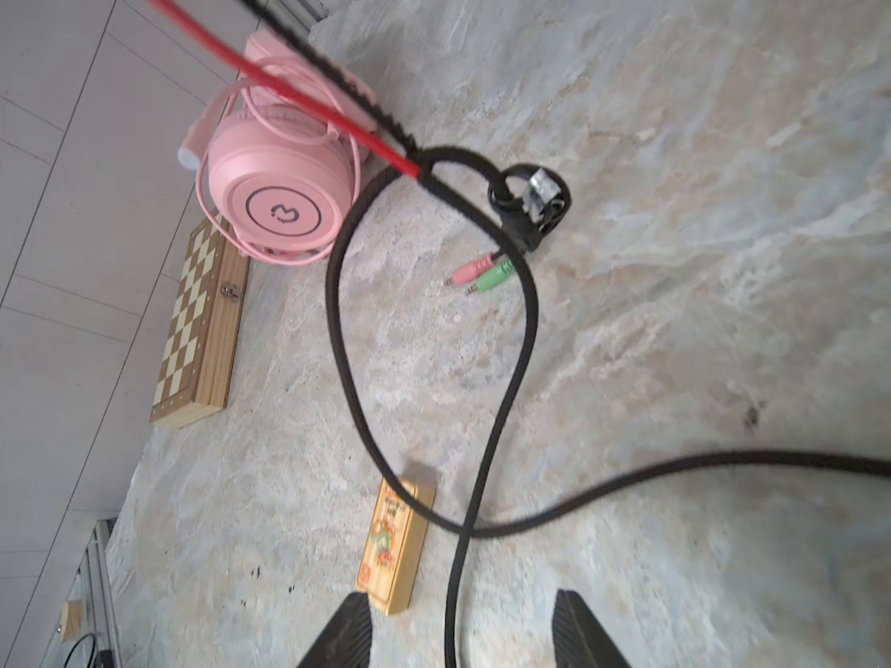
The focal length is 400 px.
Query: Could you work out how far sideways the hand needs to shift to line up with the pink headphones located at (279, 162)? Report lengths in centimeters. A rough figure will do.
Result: left: 11 centimeters
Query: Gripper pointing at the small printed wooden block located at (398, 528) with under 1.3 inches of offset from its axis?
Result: nope
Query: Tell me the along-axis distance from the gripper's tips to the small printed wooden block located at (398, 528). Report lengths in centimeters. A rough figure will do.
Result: 9 centimeters
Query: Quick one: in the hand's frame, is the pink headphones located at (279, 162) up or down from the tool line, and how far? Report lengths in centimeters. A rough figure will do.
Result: up: 9 centimeters
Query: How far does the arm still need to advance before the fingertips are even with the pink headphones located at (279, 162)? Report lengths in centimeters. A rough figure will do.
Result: 24 centimeters
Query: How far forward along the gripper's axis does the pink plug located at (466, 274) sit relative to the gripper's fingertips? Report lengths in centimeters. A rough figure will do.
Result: 17 centimeters
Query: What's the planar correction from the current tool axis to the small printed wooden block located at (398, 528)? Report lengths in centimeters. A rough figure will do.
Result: left: 3 centimeters / down: 7 centimeters
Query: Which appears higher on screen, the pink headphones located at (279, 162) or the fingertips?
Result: the pink headphones located at (279, 162)
